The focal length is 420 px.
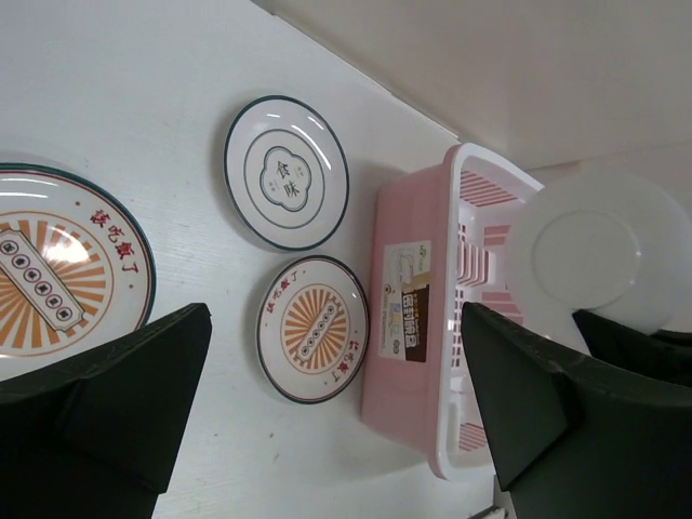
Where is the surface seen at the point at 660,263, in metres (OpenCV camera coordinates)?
(0.274, -0.002, 0.369)

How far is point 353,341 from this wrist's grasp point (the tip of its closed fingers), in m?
0.423

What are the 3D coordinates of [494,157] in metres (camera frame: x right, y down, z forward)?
(0.193, -0.144, 0.560)

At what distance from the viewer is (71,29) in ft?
1.153

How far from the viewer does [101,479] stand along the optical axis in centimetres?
8.6

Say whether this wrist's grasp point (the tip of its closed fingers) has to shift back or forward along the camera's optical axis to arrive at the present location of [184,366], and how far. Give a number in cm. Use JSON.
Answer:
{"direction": "back", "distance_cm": 2.1}

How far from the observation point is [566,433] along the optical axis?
0.079 metres

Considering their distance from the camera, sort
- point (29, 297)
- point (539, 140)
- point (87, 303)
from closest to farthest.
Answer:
1. point (29, 297)
2. point (87, 303)
3. point (539, 140)

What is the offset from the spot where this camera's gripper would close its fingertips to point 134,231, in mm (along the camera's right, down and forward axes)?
(-183, -46, 220)

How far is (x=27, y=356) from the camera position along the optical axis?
1.056 feet

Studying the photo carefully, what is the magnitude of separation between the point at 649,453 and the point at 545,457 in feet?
0.108

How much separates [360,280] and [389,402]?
16.6 cm

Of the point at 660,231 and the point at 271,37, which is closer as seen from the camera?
the point at 660,231

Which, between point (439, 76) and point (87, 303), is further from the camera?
point (439, 76)

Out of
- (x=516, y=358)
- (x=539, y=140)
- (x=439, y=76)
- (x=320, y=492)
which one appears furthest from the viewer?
(x=539, y=140)

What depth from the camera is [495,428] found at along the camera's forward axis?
0.116m

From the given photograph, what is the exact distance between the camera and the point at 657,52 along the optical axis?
527mm

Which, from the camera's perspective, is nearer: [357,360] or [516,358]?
[516,358]

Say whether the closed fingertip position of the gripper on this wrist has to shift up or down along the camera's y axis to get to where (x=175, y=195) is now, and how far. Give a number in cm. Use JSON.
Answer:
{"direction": "up", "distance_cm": 8.5}

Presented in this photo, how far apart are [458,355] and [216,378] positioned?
0.424 metres

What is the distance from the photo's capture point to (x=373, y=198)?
61.5 centimetres

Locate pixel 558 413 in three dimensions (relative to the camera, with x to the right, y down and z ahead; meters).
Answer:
(0.041, 0.029, 0.081)

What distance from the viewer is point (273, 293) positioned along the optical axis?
47.3 cm

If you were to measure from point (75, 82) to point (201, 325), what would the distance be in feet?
1.069

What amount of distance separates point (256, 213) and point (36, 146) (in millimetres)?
204

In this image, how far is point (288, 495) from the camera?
1.623ft

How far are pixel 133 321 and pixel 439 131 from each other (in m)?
0.586
